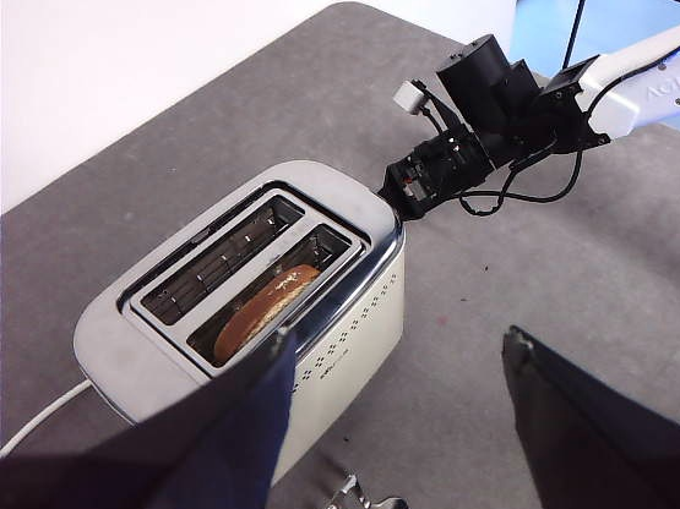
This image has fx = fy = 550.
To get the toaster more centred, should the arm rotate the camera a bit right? No
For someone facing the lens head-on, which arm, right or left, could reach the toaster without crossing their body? Right
